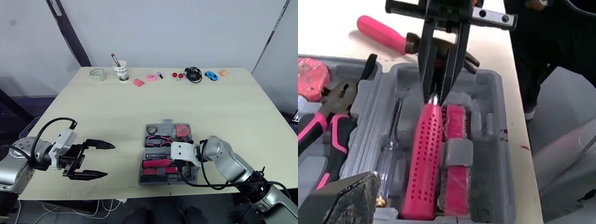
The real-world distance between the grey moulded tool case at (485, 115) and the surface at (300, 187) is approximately 17.3 centimeters.
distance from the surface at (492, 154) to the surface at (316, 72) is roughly 20.0 centimeters
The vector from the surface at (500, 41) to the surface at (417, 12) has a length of 19.9 centimeters.
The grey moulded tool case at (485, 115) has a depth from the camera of 32.0 centimeters.
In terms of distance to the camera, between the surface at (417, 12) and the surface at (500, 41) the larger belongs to the surface at (500, 41).
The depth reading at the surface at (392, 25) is 47.5 centimeters.
